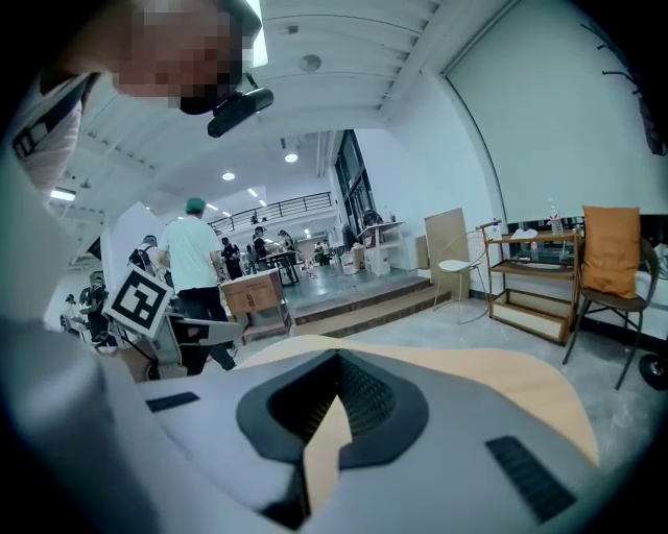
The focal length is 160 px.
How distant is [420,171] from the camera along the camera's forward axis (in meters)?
1.726

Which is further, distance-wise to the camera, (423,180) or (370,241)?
(370,241)

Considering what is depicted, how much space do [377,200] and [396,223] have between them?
1.294 metres

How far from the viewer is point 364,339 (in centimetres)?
132.3

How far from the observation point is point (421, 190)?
6.024 feet

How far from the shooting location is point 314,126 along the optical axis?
177.1 centimetres

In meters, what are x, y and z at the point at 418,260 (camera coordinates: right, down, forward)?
(1.225, -0.178, 2.213)

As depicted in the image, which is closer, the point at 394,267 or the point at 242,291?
the point at 242,291

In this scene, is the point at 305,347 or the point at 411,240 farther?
the point at 411,240

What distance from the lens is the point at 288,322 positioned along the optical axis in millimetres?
1844

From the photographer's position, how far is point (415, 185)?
6.229ft

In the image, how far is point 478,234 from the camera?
3.979 feet

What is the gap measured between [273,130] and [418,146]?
1937 millimetres

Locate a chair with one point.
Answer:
(614, 300)

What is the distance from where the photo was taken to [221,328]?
19.1 cm

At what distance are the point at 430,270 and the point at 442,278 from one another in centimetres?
25.4

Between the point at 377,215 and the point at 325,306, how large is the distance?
1833 millimetres

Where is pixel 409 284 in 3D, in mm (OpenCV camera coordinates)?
(939, 157, 1915)
